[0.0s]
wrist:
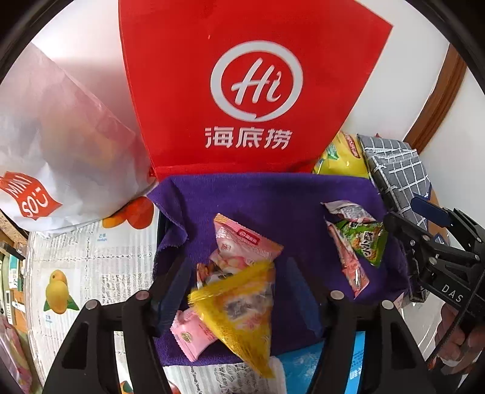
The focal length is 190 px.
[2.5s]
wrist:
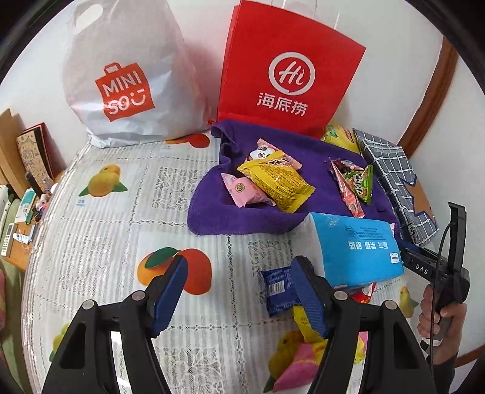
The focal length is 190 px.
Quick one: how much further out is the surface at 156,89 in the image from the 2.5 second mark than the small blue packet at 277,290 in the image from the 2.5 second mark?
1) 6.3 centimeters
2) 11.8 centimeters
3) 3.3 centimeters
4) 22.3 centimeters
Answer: 3
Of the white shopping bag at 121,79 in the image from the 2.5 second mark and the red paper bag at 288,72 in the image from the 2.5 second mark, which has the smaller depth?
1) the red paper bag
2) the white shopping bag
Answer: 2
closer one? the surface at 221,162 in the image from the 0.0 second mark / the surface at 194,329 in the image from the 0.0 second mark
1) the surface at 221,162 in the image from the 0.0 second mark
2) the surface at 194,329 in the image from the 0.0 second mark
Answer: 2
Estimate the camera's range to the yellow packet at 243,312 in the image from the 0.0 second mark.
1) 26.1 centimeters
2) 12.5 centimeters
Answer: 2
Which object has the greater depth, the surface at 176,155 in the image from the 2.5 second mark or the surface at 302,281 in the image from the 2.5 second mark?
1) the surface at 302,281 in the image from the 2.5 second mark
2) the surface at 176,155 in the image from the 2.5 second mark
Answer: 2
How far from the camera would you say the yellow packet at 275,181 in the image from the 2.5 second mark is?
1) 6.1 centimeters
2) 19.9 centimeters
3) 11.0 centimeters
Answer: 2
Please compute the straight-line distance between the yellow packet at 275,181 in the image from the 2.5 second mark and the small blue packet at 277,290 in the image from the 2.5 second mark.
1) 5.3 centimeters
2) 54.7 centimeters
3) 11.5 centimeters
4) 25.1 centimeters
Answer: 3
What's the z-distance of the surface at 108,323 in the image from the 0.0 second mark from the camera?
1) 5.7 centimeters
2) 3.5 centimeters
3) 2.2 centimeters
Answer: 1
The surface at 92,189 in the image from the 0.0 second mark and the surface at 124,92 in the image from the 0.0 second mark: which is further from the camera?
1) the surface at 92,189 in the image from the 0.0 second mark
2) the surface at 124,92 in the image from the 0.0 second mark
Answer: 2
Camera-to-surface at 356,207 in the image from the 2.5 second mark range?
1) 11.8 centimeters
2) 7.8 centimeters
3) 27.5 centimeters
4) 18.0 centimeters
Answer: 3
